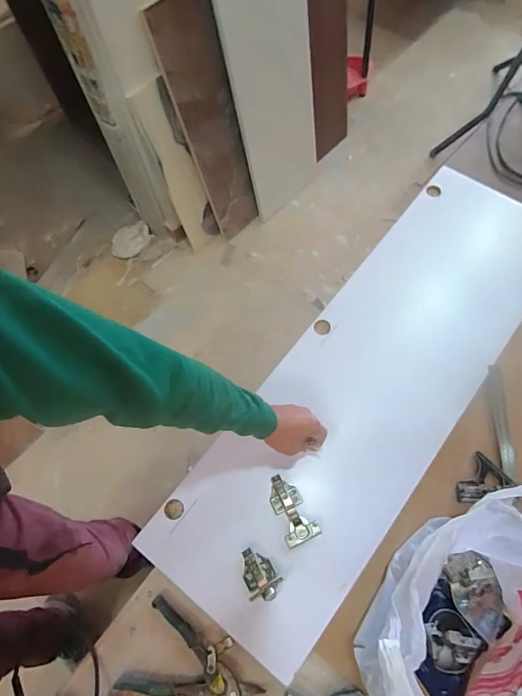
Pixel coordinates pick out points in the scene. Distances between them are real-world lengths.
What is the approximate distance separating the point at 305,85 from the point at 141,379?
58.62 inches

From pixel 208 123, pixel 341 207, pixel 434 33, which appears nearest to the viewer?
pixel 208 123

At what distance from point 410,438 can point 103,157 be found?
6.588 ft

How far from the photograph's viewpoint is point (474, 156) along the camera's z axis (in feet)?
6.336

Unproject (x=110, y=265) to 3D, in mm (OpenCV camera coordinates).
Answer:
(-618, -331, 1693)

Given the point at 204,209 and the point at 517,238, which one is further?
the point at 204,209

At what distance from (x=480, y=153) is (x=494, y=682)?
2100mm

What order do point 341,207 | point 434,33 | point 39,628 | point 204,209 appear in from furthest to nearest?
point 434,33 → point 341,207 → point 204,209 → point 39,628

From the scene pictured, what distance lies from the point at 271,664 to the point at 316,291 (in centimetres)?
120.9

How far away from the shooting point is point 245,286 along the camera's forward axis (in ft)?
5.090

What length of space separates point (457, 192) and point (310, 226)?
78.4 cm

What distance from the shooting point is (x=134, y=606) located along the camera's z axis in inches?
25.42

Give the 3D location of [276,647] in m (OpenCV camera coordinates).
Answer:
(0.024, 0.478, 0.578)

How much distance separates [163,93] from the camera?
1.233 m

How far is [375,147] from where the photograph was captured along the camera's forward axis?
1951mm

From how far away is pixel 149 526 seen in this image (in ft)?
2.220

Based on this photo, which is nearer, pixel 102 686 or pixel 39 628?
pixel 102 686

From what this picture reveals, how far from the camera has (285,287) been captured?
5.078ft

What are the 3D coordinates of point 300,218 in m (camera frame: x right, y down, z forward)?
(0.169, -0.531, 1.708)

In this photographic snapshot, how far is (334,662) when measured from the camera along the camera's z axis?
597mm

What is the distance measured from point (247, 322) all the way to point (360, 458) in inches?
36.11

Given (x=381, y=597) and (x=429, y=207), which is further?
(x=429, y=207)

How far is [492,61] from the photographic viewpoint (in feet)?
6.592
